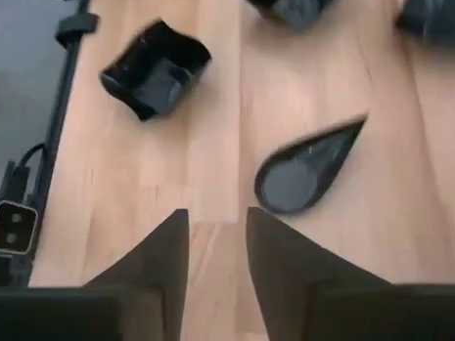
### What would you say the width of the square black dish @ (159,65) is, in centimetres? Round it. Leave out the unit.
8

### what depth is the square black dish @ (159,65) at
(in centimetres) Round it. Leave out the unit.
29

